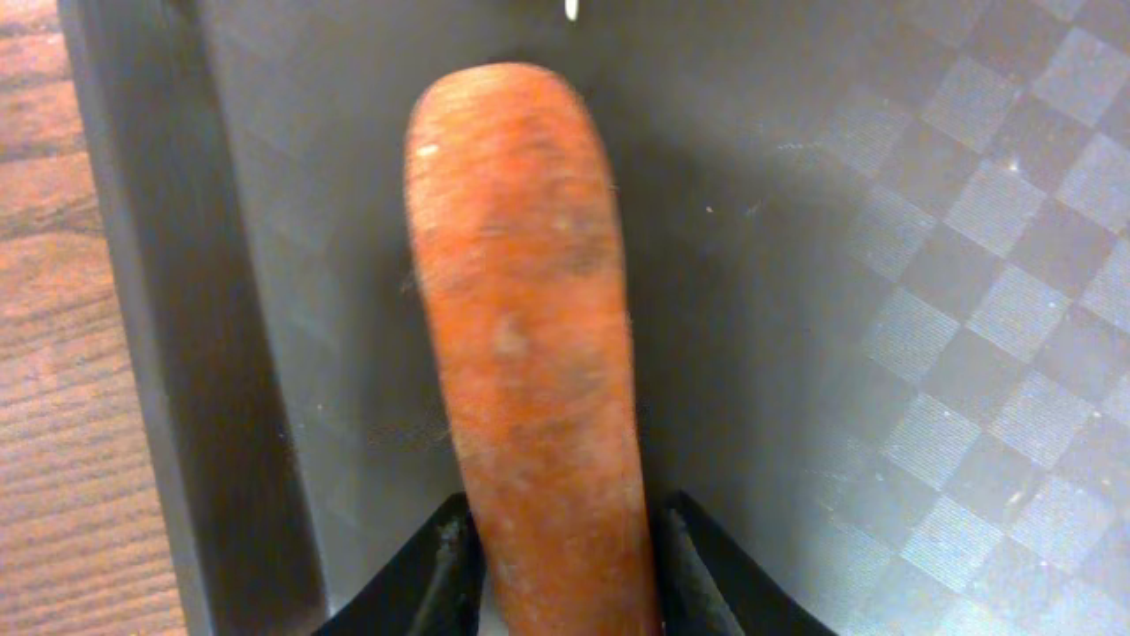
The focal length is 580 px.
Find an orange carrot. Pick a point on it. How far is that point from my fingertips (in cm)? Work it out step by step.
Where the fingertips would meet: pixel (563, 522), depth: about 9.5 cm
Orange carrot: pixel (512, 202), depth: about 7.9 cm
Forward = object depth - fingertip depth = 7.9 - 9.5 = -1.6 cm
Right of the fingertips: about -0.7 cm
Down from the fingertips: about -5.0 cm
Distance = sqrt(forward^2 + right^2 + down^2) = sqrt((-1.6)^2 + (-0.7)^2 + (-5.0)^2) = 5.3 cm
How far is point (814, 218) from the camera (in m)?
0.10
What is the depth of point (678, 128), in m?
0.10
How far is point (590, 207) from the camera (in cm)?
8.2
